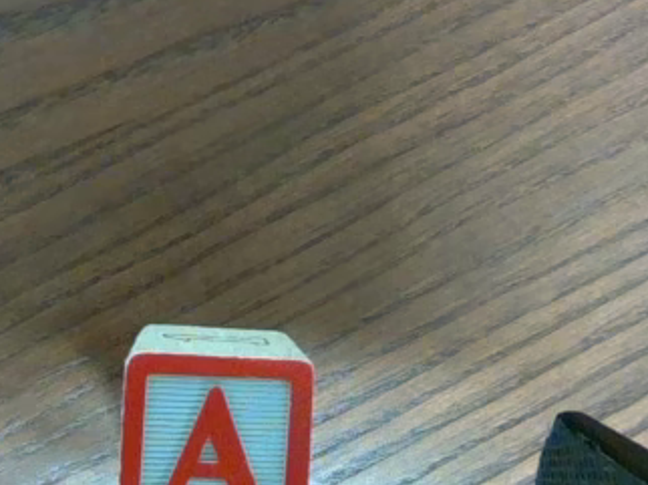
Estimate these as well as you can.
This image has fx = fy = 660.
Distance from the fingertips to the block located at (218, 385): 1 centimeter.
